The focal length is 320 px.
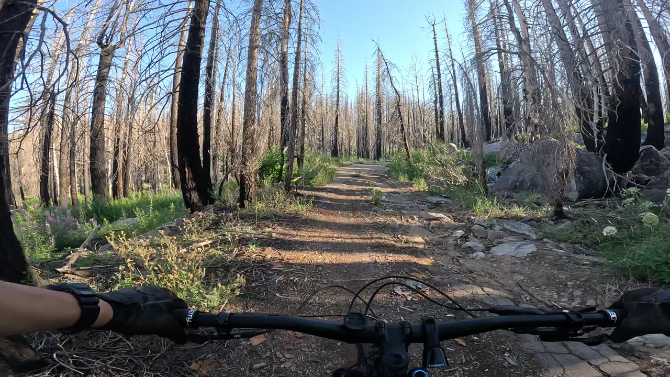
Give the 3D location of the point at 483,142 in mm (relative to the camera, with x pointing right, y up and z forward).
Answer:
(3835, 1184, 8305)

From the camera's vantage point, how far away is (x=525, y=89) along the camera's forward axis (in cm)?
530

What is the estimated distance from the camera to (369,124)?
139 feet

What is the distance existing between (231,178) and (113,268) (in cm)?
630

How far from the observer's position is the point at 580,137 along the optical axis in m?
9.14

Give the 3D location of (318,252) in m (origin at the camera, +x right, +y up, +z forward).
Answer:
(-0.23, -0.88, 4.41)

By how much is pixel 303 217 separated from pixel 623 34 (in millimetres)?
5879

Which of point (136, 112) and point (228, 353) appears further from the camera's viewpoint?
point (136, 112)

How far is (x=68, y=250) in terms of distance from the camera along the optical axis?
438 centimetres

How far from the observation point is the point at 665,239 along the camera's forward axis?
353cm

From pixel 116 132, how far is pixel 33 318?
534 cm

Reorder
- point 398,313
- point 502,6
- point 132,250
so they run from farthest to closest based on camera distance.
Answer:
1. point 502,6
2. point 132,250
3. point 398,313

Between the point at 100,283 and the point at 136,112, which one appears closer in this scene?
the point at 100,283

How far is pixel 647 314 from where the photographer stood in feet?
3.99

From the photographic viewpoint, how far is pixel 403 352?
96 centimetres

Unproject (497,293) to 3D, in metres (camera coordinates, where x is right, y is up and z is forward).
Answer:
(1.72, -1.11, 3.39)

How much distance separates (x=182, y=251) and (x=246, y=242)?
99cm

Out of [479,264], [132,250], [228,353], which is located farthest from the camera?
[479,264]

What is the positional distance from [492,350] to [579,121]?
445cm

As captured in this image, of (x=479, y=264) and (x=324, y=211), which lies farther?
(x=324, y=211)

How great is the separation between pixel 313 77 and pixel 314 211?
3.58 m

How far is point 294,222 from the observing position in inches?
222

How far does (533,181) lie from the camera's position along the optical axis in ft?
25.1
